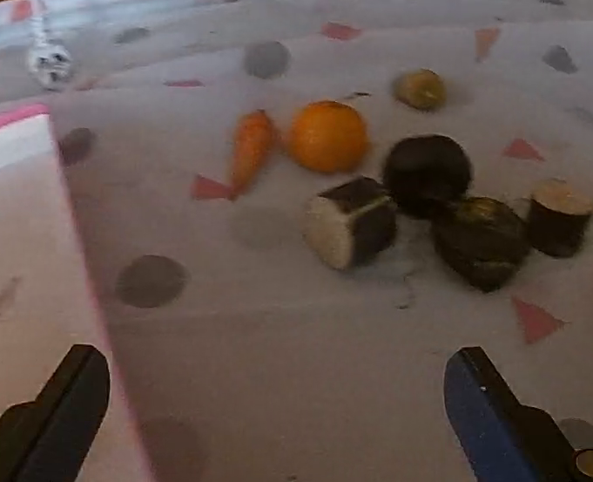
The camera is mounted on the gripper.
depth at pixel (352,78) (centimeters): 34.4
pixel (322,142) camera depth (centimeters): 26.6
pixel (576,342) camera range (centimeters): 20.4
farther of pixel (163,404) and pixel (398,95): pixel (398,95)
pixel (404,379) range from camera (centimeters): 19.4
pixel (430,429) z distance from camera (centimeters): 17.9
